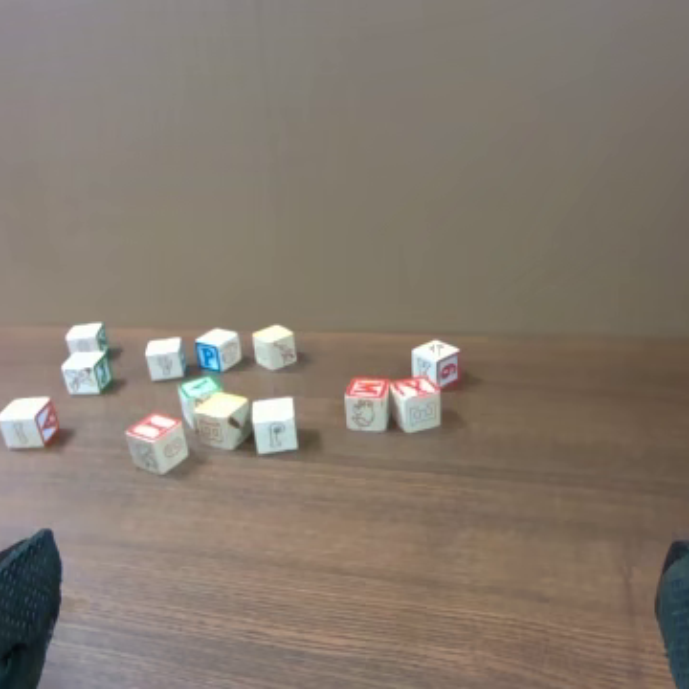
If a tape measure were stretched from the cream cube at (27,420) to the red-faced cube at (155,433), which way would it unroll in the image, left or right?
right
Making a two-panel strip of the red-faced cube at (155,433) and the cream cube at (27,420) arranged as they are in the photo, which panel goes on the left, the cream cube at (27,420) or the red-faced cube at (155,433)?
the cream cube
